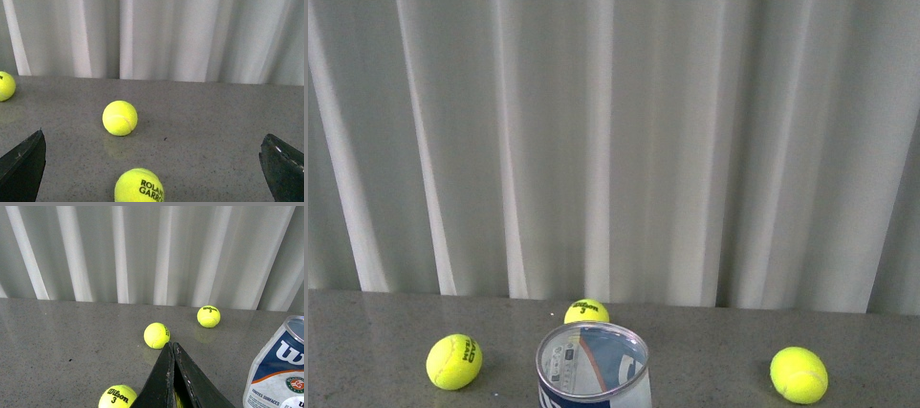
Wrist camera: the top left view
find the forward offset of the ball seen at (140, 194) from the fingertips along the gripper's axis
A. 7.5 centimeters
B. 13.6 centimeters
B
